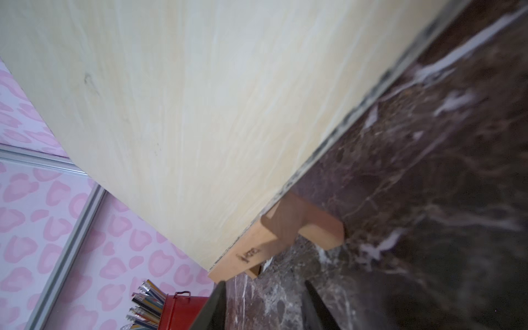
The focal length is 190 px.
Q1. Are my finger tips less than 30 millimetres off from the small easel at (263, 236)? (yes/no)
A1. yes

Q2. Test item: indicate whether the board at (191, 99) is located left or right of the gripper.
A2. left

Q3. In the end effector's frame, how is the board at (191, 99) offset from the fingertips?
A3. left by 32 millimetres / up by 76 millimetres / forward by 24 millimetres

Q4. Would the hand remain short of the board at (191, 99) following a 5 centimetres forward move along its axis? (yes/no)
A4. no

